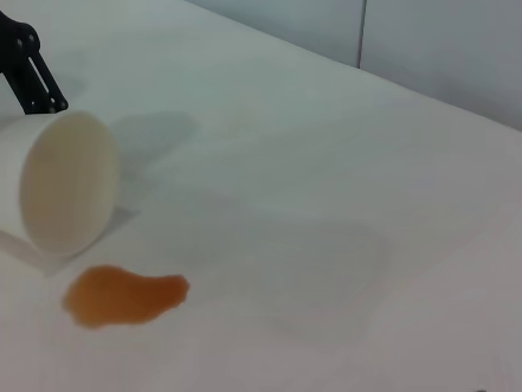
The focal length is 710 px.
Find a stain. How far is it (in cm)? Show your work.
Position in the image: (108, 296)
Opposite edges: (64, 297), (185, 297)
Size in the image = 185 − 64 = 121 px
True size ≈ 5.7 cm
Depth = focal length × true size ÷ size in the image = 710 × 5.7 ÷ 121 = 33.4 cm
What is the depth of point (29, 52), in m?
0.383
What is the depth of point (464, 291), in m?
0.350
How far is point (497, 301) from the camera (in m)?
0.343
